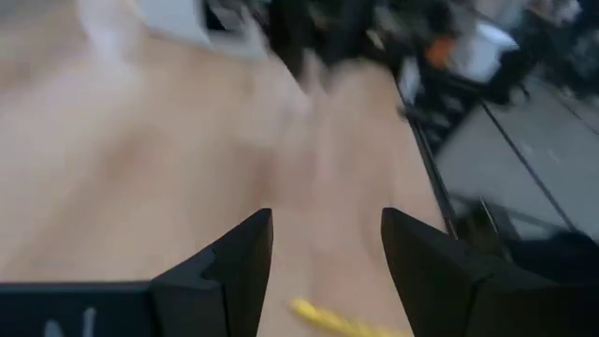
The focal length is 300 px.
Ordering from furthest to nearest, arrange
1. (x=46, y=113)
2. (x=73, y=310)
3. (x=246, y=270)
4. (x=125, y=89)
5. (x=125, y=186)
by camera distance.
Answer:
(x=125, y=89)
(x=46, y=113)
(x=125, y=186)
(x=246, y=270)
(x=73, y=310)

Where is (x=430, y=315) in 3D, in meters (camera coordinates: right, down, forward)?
(0.032, 0.036, 0.075)

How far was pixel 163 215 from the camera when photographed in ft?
0.795

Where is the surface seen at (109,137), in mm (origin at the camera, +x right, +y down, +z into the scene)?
(-182, -33, 284)

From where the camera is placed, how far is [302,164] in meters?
0.342

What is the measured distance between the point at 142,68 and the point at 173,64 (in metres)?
0.043

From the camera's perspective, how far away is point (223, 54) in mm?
474

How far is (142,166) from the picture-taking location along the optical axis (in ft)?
0.891

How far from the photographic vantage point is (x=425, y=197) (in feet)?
1.205

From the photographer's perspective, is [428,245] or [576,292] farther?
[428,245]

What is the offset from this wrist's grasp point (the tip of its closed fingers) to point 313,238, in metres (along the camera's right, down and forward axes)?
(0.000, 0.041, 0.162)

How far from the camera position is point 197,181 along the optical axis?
27.9 cm

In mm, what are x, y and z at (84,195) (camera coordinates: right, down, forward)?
(-169, 18, 234)

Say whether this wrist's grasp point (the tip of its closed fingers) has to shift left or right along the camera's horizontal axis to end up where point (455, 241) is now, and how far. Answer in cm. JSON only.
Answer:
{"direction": "right", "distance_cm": 2.9}

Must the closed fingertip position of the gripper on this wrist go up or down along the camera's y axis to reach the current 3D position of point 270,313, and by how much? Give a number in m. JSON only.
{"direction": "down", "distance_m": 0.081}

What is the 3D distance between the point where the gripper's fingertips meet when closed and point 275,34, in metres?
0.148

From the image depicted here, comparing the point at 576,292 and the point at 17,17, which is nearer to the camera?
the point at 576,292

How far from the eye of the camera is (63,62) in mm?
345

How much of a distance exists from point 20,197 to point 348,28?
26.6 centimetres

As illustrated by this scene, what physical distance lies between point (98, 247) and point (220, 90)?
252 mm

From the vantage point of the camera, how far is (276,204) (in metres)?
0.287

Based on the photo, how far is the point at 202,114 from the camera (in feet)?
1.155

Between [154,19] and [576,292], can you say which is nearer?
[576,292]

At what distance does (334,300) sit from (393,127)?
0.317m

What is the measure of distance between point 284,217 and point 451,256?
0.712 feet

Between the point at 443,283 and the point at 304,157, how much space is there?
287mm

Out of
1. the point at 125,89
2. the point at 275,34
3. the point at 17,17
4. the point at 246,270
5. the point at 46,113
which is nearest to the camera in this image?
the point at 246,270
